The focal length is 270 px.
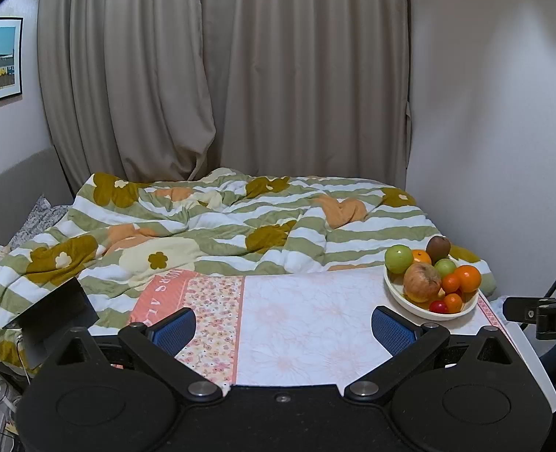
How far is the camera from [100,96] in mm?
1170

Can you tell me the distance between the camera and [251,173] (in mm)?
1614

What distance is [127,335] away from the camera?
0.083m

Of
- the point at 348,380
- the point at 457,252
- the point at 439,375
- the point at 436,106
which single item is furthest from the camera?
the point at 436,106

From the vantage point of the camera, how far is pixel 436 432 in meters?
0.037

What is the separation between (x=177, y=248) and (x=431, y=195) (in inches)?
47.39

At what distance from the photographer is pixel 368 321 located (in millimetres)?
412

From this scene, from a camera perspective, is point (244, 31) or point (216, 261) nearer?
point (216, 261)

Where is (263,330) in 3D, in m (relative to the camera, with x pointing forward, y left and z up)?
(0.406, 0.023, -0.162)

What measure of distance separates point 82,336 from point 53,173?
1.734 meters

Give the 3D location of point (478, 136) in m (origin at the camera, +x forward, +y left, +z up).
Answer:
(0.841, -0.795, 0.381)

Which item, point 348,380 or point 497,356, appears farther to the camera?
point 348,380

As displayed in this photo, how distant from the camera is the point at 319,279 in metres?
0.506

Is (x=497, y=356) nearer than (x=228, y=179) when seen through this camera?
Yes

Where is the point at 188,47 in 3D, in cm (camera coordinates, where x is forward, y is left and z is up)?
(110.0, 44.3, 89.6)

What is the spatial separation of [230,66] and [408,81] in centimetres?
97.0

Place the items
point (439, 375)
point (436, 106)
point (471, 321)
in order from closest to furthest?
point (439, 375) → point (471, 321) → point (436, 106)

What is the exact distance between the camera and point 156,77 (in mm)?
1169

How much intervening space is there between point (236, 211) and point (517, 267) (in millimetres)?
1134

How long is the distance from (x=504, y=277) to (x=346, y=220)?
0.685 metres

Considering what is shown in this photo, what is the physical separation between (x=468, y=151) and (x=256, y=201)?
965 millimetres

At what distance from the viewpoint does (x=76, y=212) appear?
96.6cm

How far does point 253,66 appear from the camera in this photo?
4.213ft
